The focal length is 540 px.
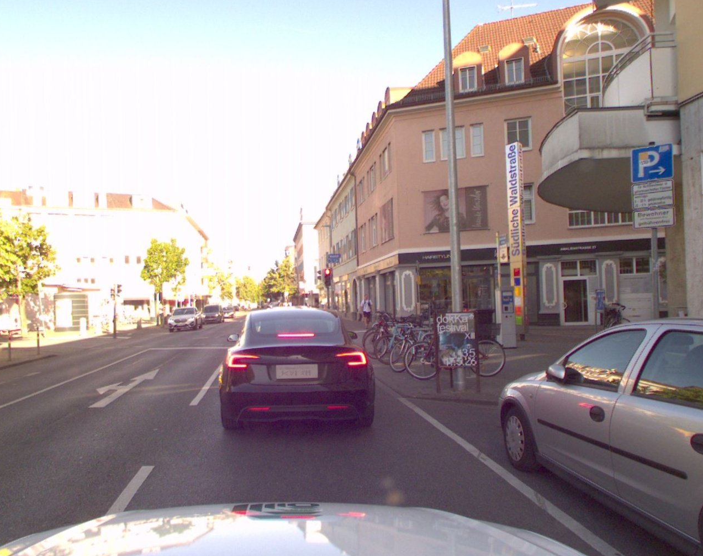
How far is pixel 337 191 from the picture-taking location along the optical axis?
4785 cm

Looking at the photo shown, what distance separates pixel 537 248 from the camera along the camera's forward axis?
1054 inches

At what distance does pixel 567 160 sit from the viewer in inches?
385

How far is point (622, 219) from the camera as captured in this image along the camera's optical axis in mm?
26276

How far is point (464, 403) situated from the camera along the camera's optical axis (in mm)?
8001

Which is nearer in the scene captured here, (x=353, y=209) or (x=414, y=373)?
(x=414, y=373)

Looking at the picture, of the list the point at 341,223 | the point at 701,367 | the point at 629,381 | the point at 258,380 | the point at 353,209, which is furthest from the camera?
the point at 341,223

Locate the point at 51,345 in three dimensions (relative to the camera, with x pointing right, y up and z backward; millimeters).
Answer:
(-13432, -2961, -21908)

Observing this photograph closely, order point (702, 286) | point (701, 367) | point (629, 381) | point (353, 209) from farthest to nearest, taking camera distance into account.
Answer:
point (353, 209), point (702, 286), point (629, 381), point (701, 367)

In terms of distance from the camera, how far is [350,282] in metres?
44.4

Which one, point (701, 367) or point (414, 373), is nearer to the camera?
point (701, 367)

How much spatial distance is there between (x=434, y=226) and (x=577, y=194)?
48.2 feet

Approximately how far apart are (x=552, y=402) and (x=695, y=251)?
635 cm

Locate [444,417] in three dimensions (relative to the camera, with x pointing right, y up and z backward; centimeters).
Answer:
(111, -177, -705)

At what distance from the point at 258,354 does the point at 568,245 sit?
23.4 m

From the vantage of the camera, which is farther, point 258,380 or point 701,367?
point 258,380

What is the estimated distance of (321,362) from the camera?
5777 millimetres

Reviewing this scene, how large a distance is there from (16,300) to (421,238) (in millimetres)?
29387

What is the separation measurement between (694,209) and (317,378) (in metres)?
6.99

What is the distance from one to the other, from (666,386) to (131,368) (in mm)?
11803

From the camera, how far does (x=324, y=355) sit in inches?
231

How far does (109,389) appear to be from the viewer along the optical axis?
30.0 ft

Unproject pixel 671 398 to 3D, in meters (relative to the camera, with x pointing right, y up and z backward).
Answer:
(1.70, -0.66, -3.23)
